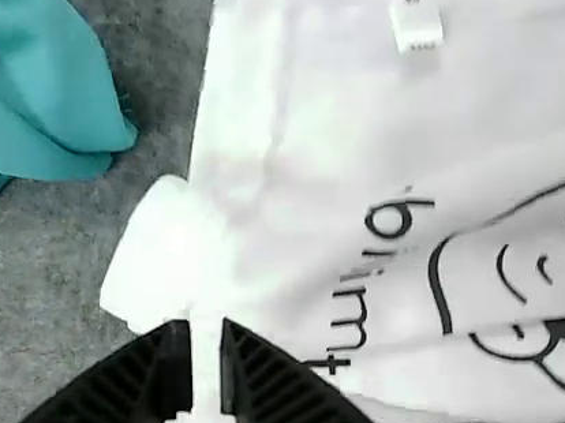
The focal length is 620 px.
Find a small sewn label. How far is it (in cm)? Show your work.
Position in the image: (416, 25)
Opposite edges: (392, 26), (440, 18)
Size in the image = √((440 - 392)² + (26 - 18)²) = 49 px
True size ≈ 1.6 cm
Depth = focal length × true size / size in the image = 620 × 1.6 / 49 = 20.2 cm
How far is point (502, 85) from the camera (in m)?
0.211
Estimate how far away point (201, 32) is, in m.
0.214
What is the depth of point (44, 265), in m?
0.232
